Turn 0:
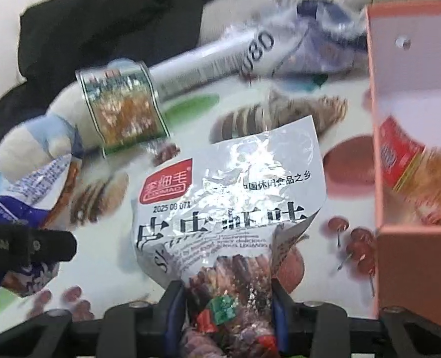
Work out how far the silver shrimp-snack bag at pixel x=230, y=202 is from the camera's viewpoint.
0.156 m.
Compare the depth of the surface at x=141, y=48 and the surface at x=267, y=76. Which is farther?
The surface at x=141, y=48.
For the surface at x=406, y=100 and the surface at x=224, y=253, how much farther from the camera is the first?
0.271 m.
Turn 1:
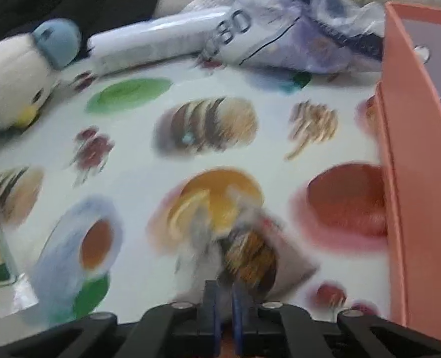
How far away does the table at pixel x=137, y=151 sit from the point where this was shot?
0.347 m.
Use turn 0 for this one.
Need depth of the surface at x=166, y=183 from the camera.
0.178 m.
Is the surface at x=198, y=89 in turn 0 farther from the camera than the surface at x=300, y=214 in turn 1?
Yep.
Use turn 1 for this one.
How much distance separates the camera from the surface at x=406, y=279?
0.174 m.
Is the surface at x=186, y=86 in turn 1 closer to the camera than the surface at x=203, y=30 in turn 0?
Yep.
